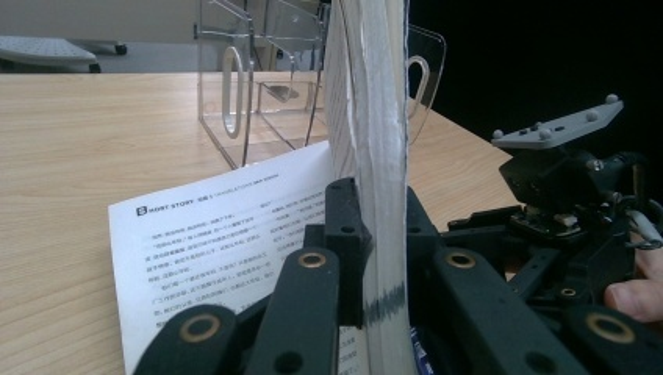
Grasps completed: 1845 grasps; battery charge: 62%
What's the straight distance from pixel x=374, y=67 over to pixel x=447, y=342 in cm?
6.5 cm
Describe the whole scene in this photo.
A gripper is holding upright a thick stack of bound pages, with a printed page lying open on a wooden tabletop. Behind it stands a clear plastic holder. On the right, part of a hand is visible next to another dark device with a grey plate on top.
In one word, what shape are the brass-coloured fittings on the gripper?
Round
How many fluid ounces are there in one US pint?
16 US fluid ounces
Say how far pixel x=152, y=49 is from the pages at pixel x=376, y=157. [cm]
239.3 cm
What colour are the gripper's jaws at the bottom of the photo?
The gripper's jaws are black.
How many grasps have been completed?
1845 grasps have been completed.
